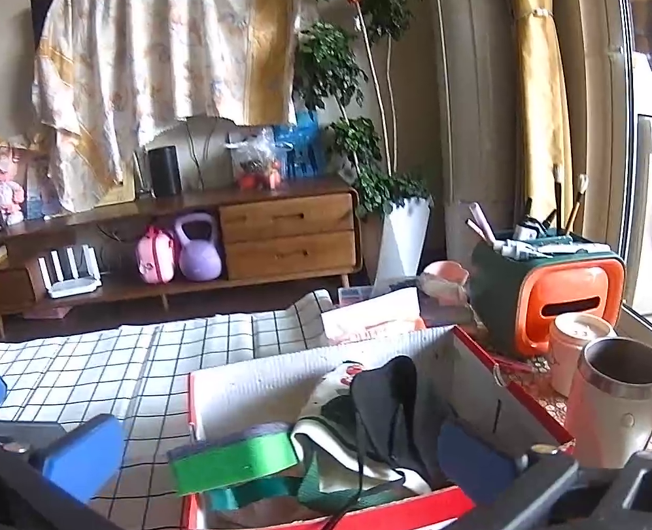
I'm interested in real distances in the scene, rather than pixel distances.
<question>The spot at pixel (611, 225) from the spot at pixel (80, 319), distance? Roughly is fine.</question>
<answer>About 2115 mm.</answer>
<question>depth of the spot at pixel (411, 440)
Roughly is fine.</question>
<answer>About 333 mm.</answer>
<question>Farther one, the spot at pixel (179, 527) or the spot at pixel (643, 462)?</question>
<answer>The spot at pixel (179, 527).</answer>
